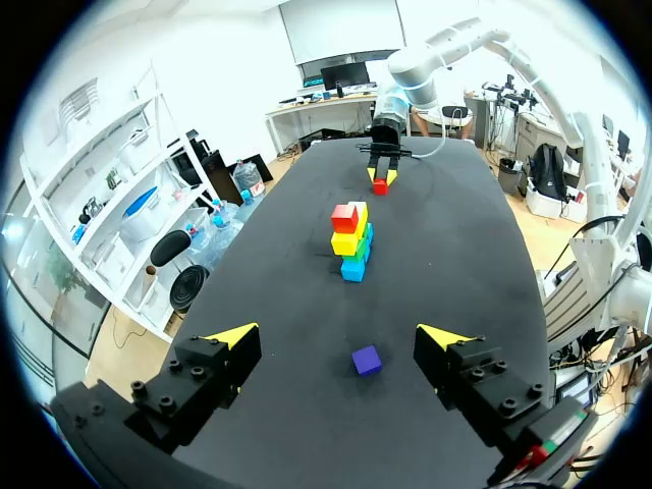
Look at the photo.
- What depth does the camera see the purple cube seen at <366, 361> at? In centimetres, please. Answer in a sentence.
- The distance from the camera to the purple cube seen at <366, 361> is 23.8 centimetres.
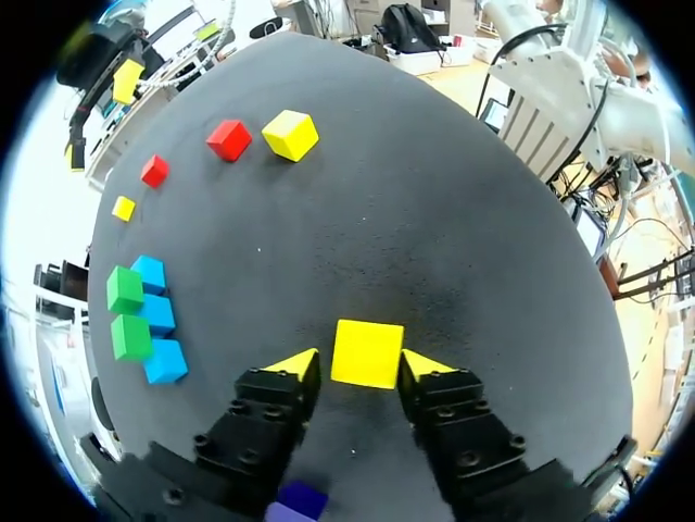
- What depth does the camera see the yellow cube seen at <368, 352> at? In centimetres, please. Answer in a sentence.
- The distance from the camera to the yellow cube seen at <368, 352> is 9.3 centimetres.
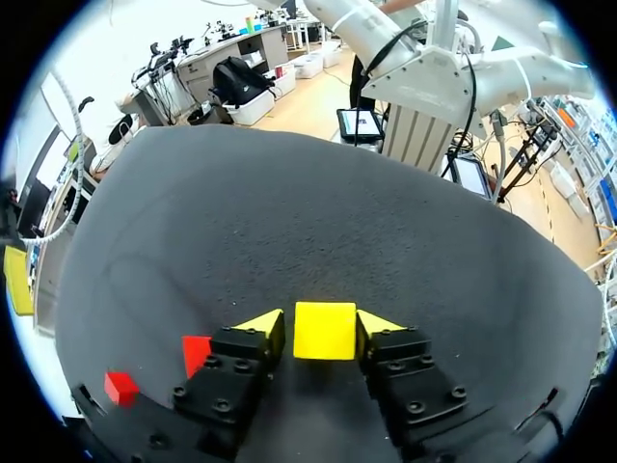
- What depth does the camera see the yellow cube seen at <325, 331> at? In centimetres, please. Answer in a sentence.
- The distance from the camera to the yellow cube seen at <325, 331> is 9.5 centimetres.
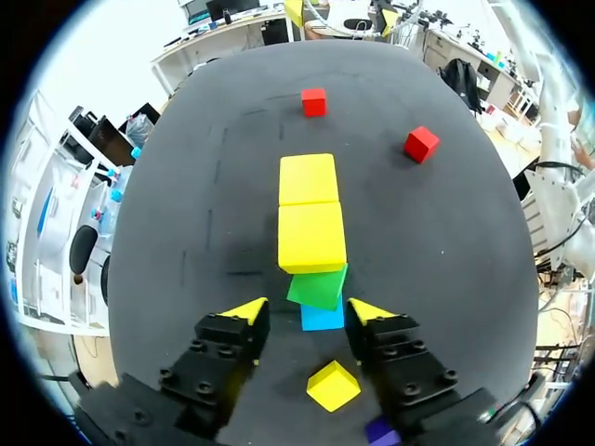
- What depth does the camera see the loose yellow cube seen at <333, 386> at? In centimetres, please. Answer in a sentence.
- The distance from the camera to the loose yellow cube seen at <333, 386> is 10.9 centimetres.
